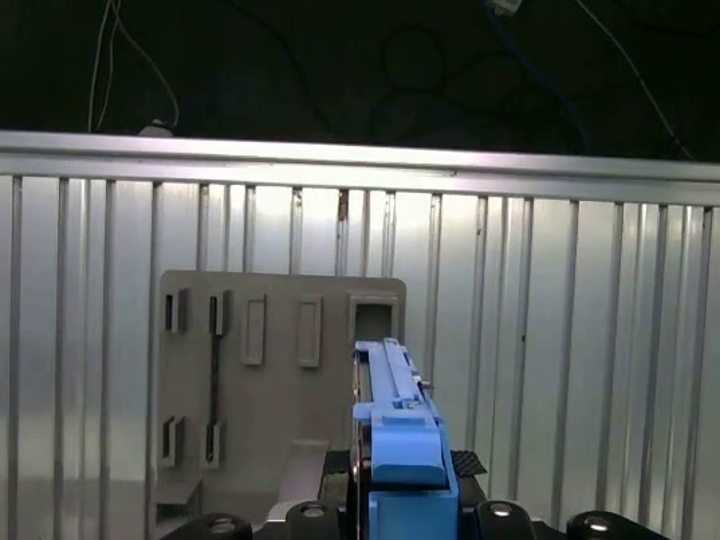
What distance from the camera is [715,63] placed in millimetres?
1272

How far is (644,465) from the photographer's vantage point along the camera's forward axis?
0.466 metres

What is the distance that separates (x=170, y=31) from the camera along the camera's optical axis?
1263mm

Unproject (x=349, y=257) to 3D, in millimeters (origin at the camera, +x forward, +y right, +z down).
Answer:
(459, -9, -10)

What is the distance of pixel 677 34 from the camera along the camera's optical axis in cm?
127.0

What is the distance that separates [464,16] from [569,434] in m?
1.091

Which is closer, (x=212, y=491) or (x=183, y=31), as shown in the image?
(x=212, y=491)

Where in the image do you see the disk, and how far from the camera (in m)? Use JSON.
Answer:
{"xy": [392, 399], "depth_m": 0.164}

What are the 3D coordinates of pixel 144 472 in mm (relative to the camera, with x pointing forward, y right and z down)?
(464, -189, 177)

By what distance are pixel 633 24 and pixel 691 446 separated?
45.50 inches

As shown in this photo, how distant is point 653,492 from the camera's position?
0.466 meters

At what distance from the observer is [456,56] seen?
126.1 centimetres

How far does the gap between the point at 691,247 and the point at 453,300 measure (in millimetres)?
213

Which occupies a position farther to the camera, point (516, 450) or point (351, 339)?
point (516, 450)

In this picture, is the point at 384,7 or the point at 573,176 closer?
the point at 573,176

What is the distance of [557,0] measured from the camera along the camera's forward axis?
1.260 meters

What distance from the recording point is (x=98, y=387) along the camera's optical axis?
460 millimetres

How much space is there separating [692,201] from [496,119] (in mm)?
865

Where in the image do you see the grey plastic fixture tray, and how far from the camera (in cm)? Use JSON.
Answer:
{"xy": [272, 385], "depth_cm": 45.2}
